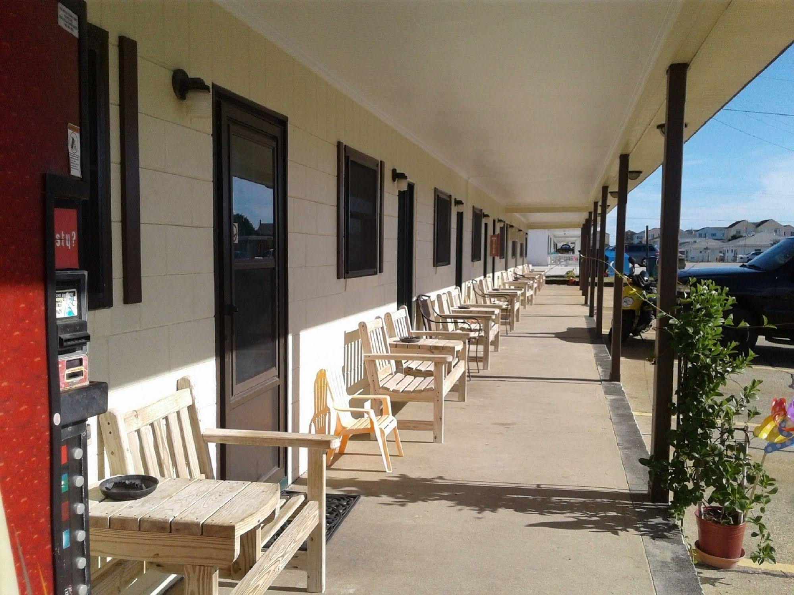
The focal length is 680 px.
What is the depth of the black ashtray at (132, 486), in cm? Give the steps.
Endpoints: (99, 488), (158, 482)
True span ≈ 19.4 cm
Span in the image = √((158 - 99)² + (488 - 482)²) = 59 px
Distance = focal length × true span / span in the image = 680 × 19.4 / 59 = 223.6 cm
